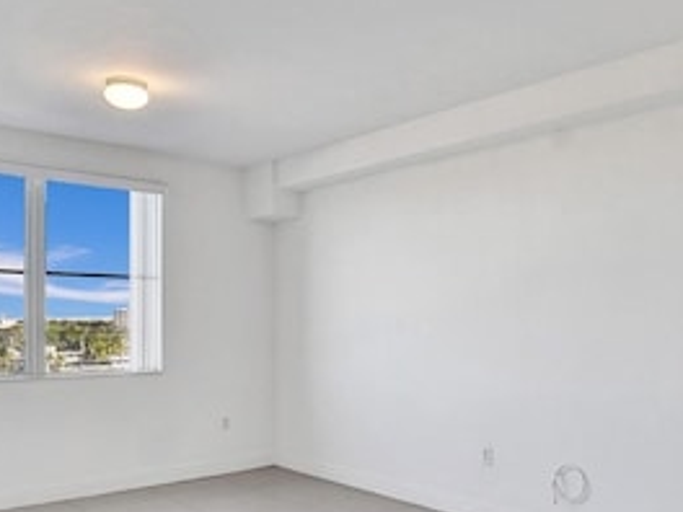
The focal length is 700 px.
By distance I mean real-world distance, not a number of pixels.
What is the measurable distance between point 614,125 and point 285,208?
2.83 m

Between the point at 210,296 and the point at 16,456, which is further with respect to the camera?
the point at 210,296

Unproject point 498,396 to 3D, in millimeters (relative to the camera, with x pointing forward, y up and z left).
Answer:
(4265, -890, -988)

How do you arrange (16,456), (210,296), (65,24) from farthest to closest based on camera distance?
1. (210,296)
2. (16,456)
3. (65,24)

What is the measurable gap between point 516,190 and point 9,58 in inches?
109

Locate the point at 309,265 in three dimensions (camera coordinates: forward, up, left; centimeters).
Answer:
(586, -10, 24)

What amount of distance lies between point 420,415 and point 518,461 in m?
0.88

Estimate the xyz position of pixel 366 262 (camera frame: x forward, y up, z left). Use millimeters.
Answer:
(5322, -70, -205)

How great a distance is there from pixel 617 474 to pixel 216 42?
2951 mm

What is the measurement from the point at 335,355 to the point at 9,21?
3.22 m

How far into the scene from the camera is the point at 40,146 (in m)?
5.13

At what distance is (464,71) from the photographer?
372 centimetres

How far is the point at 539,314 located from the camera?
160 inches

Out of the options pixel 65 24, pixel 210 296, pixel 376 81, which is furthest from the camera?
pixel 210 296

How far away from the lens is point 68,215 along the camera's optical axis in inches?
207

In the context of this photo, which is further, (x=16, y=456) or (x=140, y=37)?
(x=16, y=456)

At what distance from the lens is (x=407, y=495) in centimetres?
479

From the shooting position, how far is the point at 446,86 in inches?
156

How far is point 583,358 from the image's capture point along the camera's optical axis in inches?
150

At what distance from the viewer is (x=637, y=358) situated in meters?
3.55

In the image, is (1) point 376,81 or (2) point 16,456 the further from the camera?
(2) point 16,456

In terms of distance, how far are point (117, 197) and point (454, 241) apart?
2.60 meters

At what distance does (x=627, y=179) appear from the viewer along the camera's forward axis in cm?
369
